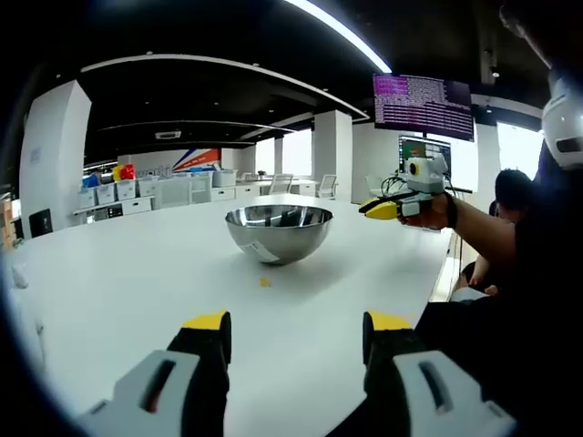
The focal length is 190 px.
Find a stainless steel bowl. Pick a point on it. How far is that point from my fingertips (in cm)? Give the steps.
Where the fingertips would meet: at (294, 296), depth ≈ 12.4 cm
Stainless steel bowl: at (278, 232), depth ≈ 27.3 cm
Ahead = object depth - fingertip depth = 27.3 - 12.4 = 14.9 cm
Right of the fingertips ≈ -2.6 cm
Down from the fingertips ≈ -3.6 cm
Straight-line distance = √(ahead² + right² + down²) = √(14.9² + (-2.6)² + (-3.6)²) = 15.5 cm
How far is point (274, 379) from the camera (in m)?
0.13
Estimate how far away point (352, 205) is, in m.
1.04
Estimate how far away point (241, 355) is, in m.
0.15
